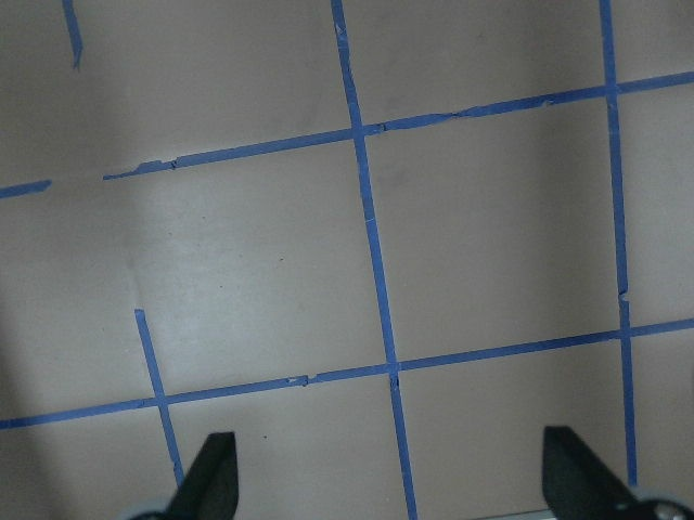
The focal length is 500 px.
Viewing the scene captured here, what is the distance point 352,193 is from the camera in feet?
1.603

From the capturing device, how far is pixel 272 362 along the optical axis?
52.4 centimetres

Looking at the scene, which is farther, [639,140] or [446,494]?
[446,494]

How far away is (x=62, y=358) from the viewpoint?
1.728ft

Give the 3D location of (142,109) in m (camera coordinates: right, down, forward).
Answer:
(-0.195, -0.142, 0.477)

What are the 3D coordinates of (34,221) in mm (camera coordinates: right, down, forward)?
(-313, -38, 499)

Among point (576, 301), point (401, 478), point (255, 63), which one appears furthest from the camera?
point (401, 478)

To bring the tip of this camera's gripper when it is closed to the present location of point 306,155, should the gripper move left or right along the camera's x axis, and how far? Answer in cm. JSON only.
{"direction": "left", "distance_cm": 5.3}

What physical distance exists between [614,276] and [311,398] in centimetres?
33.0

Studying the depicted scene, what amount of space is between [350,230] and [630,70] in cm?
29.7

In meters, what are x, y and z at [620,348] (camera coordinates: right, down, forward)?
(0.277, 0.090, 0.514)

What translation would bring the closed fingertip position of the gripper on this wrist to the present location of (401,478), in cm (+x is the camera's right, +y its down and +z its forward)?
(4.5, 17.9, 38.7)

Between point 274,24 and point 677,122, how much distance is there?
0.385 meters

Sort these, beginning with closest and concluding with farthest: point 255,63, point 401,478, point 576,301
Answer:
point 255,63, point 576,301, point 401,478

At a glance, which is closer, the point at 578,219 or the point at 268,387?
the point at 578,219

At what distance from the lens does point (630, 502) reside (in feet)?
0.365

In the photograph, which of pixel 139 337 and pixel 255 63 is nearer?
pixel 255 63

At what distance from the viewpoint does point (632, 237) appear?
0.492 meters

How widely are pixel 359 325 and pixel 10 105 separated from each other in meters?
0.398

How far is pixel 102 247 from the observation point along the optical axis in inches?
19.80

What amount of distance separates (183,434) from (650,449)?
49.9cm

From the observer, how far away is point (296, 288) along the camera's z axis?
0.508 m

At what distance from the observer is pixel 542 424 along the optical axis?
53.2 cm

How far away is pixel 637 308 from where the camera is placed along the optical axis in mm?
506

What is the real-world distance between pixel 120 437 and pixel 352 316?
285 millimetres

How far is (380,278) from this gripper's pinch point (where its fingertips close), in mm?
347

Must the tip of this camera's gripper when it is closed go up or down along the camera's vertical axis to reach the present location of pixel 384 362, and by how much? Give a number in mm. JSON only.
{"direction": "down", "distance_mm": 48}
